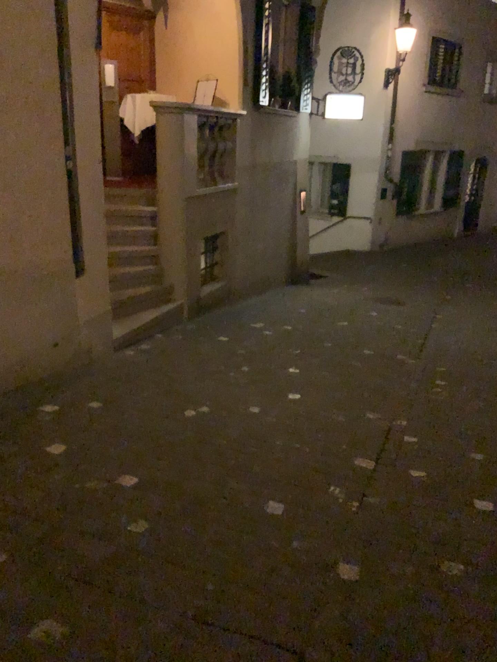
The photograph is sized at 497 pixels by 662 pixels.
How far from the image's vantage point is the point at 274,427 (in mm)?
3631

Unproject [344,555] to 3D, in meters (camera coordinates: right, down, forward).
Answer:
(0.41, 0.98, 2.33)

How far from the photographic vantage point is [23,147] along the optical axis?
3.49 meters

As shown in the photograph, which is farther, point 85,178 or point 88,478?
point 85,178

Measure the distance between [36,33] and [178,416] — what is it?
102 inches

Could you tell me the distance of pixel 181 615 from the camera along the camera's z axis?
1.91 meters

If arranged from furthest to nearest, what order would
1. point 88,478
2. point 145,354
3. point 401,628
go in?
point 145,354, point 88,478, point 401,628

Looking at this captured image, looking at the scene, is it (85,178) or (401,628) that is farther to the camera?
(85,178)

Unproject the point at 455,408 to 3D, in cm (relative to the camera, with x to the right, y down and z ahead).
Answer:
(161, 66, 426)

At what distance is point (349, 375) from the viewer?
4848 millimetres

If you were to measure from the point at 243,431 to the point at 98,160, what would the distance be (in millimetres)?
2384

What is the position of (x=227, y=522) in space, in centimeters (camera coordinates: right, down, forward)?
(-9, 90, 248)

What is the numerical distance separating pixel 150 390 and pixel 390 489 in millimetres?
1857

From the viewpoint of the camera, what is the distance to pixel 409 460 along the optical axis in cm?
330

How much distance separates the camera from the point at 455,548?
7.96ft

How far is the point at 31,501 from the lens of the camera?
2465 millimetres

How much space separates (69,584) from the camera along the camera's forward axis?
2.00m

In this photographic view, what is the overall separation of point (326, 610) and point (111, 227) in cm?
357

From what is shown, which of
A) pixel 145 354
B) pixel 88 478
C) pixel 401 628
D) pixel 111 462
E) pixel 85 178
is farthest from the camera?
pixel 145 354

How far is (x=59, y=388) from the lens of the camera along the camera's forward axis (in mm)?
3809

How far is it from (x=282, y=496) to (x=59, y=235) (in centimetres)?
242

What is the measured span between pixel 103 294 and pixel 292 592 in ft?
10.3
